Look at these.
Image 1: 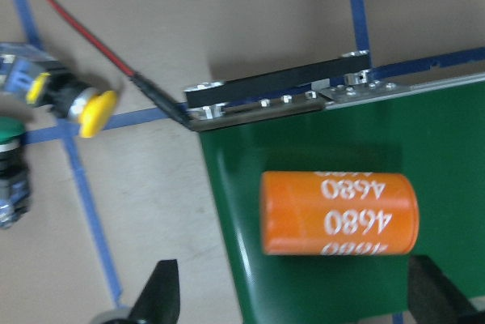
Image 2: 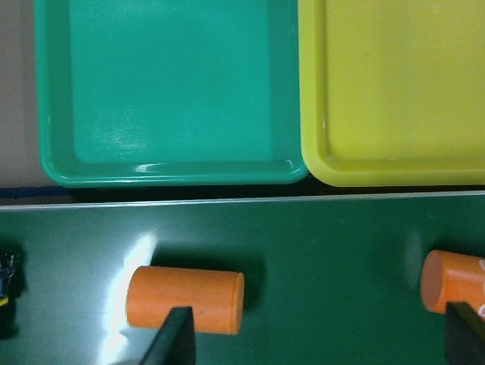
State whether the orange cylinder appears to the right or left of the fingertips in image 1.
right
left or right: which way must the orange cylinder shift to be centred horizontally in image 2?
right
